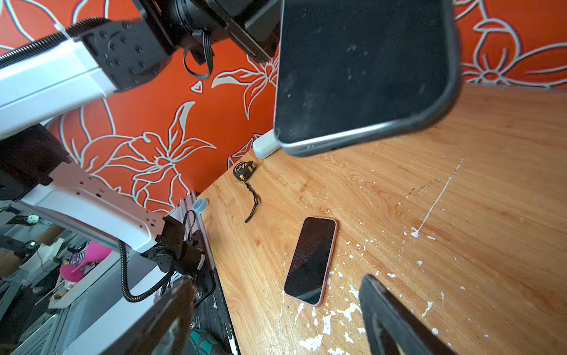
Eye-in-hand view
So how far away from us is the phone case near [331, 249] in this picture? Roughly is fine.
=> 369 mm
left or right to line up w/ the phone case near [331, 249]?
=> right
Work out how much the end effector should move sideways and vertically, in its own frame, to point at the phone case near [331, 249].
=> right by 98 mm, then down by 195 mm
